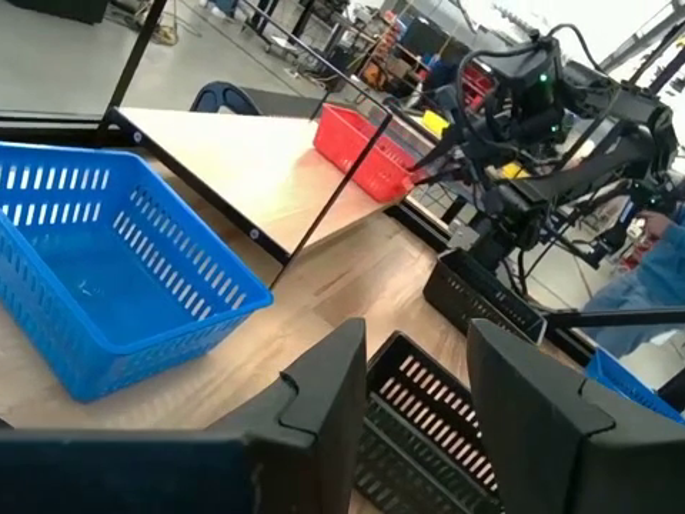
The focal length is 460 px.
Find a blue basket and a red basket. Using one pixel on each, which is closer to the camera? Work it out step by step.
Blue basket: at (124, 287), depth: about 30.0 cm
Red basket: at (346, 130), depth: about 62.0 cm
Depths: 30.0 < 62.0
Closer: blue basket
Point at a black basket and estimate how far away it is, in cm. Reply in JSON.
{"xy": [463, 291], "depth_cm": 55.9}
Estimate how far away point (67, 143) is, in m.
0.39
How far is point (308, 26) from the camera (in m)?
3.73
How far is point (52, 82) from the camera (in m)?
2.31
